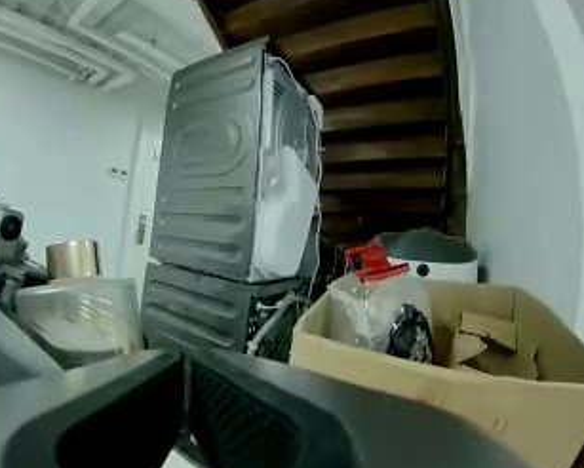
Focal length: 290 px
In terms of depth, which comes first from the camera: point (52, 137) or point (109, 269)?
Point (52, 137).
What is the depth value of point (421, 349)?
Approx. 675 mm.
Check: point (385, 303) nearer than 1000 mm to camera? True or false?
True.
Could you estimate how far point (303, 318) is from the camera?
Approx. 585 mm.
